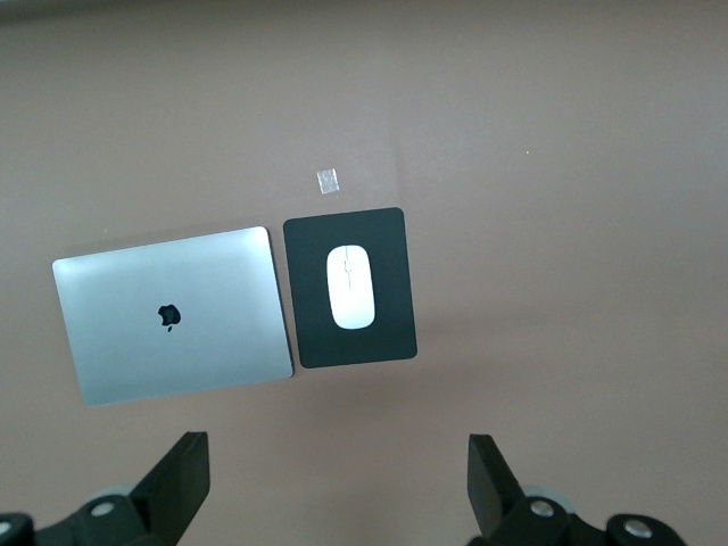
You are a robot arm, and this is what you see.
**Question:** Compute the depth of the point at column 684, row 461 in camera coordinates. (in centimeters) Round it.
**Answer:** 62 cm

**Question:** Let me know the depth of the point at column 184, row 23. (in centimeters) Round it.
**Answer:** 57 cm

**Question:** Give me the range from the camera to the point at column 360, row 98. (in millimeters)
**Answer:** 572 mm

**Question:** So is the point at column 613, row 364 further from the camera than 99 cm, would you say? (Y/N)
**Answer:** N

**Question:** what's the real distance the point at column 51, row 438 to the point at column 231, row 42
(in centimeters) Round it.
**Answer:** 61 cm

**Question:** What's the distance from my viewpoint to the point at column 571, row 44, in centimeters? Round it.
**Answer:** 56 cm

